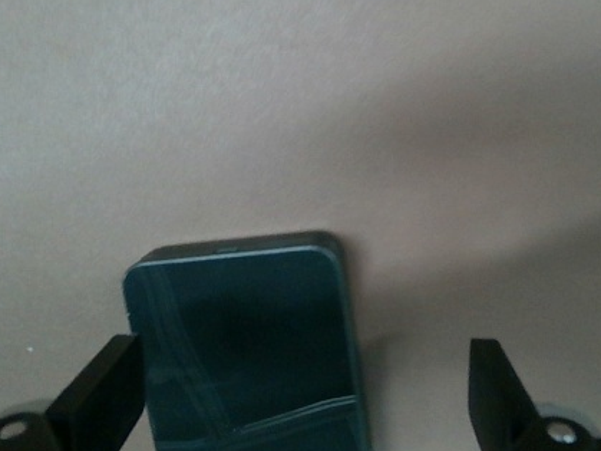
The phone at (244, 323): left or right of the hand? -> Left.
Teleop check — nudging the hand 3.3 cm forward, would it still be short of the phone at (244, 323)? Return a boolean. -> False
